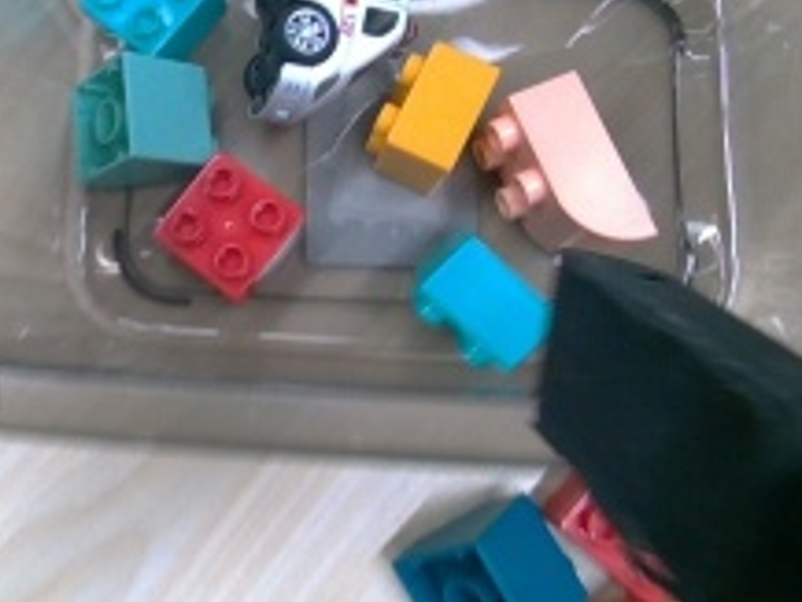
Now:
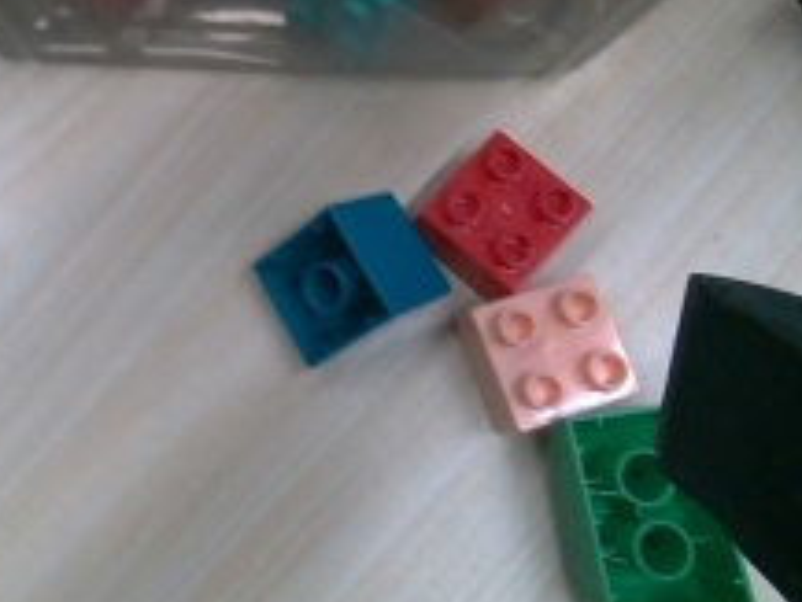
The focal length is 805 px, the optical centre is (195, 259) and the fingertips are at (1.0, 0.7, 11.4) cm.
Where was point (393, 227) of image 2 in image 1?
[531, 535]
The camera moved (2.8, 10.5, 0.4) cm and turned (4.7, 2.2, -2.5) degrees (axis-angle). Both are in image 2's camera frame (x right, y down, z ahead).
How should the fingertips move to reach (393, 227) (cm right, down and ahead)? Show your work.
In image 1: (531, 535)
Lens distortion: small
With the camera's turn undone = (531, 535) rotated by (-4.7, -2.2, 2.5) degrees = (492, 620)
Disparity in y = 620 - 227 = 393 px
Pixels from centre = 620 - 259 = 361 px
Depth = (focal length · move down - pixels from centre · move ahead) / disparity = (805 · 10.5 - 361 · 0.4) / 393 = (8452.5 - 144.4) / 393 = 8308.1 / 393 = 21.1 cm
Right of the camera = (x - centre x) · depth / focal length = (393 - 195) · 21.1 / 805 = 5.2 cm
Down from the camera = (y - centre y) · depth / focal length = (227 - 259) · 21.1 / 805 = -0.8 cm
From the fingertips = (right, down, depth) - fingertips = (5.2, -0.8, 21.1) - (1.0, 0.7, 11.4) = (4.2, -1.5, 9.7) cm
If I closed now, would that point be between the fingertips? no
